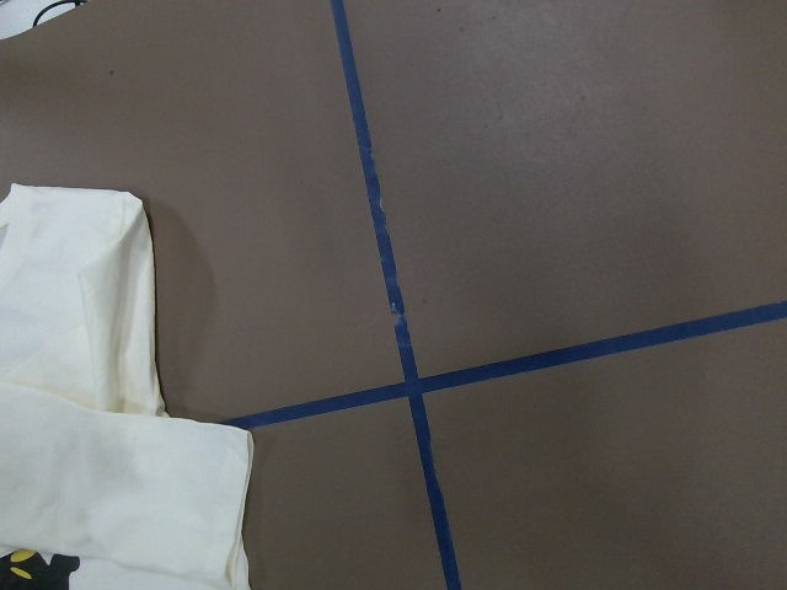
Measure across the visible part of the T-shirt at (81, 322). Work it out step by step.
Real span: about 18.6 cm
Opposite edges: (81, 189), (81, 405)
Span in the image = 405 - 189 = 216 px
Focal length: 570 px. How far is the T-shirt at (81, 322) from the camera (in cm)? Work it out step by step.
Depth = focal length * real span / span in the image = 570 * 18.6 / 216 = 49.1 cm
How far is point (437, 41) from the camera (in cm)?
41.9
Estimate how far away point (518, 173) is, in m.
0.391
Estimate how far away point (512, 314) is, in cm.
38.3
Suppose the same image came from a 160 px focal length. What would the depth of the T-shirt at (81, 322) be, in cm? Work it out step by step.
Depth = focal length * real span / span in the image = 160 * 18.6 / 216 = 13.8 cm
